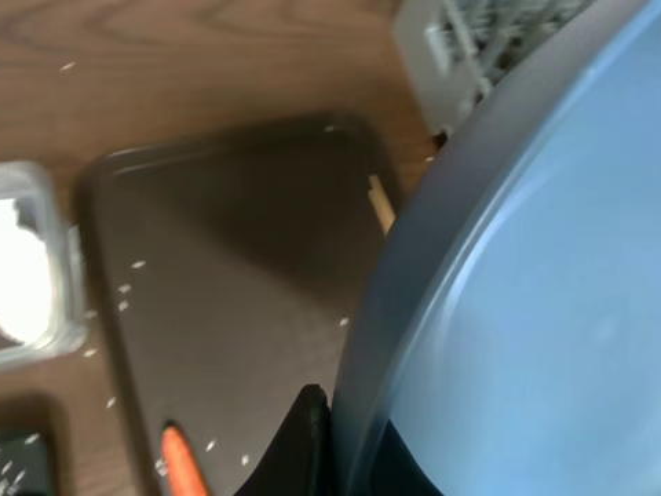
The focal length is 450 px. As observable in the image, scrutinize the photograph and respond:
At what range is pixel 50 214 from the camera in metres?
0.305

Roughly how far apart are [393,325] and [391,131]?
45.0cm

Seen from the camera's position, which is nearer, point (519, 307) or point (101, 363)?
point (519, 307)

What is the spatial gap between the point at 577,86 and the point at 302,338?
36.1 cm

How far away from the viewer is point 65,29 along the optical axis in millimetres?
449

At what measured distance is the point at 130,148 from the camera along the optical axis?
424 millimetres

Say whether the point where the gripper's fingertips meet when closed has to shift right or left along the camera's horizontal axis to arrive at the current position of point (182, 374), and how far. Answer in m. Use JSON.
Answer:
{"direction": "left", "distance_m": 0.124}

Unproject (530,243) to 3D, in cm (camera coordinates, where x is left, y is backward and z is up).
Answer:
(-5.0, -11.0, 0.1)

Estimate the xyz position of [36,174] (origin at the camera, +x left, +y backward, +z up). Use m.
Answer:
(0.200, -0.305, 0.050)

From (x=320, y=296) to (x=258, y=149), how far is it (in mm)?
161

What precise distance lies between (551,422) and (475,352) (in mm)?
44

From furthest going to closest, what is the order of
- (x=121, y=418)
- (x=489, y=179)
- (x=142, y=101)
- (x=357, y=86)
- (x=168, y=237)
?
1. (x=357, y=86)
2. (x=142, y=101)
3. (x=168, y=237)
4. (x=121, y=418)
5. (x=489, y=179)

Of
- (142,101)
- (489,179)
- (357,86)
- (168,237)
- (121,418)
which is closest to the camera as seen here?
(489,179)

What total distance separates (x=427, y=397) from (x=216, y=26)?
1.605 feet

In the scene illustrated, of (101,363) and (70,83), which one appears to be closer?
(101,363)

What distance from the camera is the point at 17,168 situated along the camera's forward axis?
0.302m

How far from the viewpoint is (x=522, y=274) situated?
114 millimetres

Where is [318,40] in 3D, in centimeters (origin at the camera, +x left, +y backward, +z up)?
(1.3, -50.9, 23.6)

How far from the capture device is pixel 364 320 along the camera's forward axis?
0.080 m

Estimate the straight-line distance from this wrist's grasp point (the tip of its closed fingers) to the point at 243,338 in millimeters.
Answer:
309

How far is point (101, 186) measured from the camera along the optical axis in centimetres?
40.6

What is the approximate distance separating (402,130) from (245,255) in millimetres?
225

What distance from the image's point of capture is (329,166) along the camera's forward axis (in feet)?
1.508

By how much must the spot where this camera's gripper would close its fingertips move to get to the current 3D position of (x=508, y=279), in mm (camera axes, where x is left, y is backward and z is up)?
(-45, -17, 26)

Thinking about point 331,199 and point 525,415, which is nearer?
point 525,415

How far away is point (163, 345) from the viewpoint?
377 mm

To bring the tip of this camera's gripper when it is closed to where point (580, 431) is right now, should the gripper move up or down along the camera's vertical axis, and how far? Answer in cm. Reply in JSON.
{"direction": "down", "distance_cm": 2.5}
